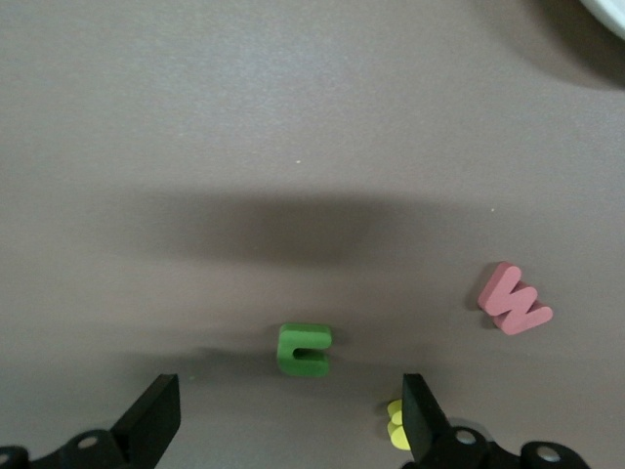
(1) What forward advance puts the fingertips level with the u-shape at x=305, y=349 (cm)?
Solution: 1.8 cm
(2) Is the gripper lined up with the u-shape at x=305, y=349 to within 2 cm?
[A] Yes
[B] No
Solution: A
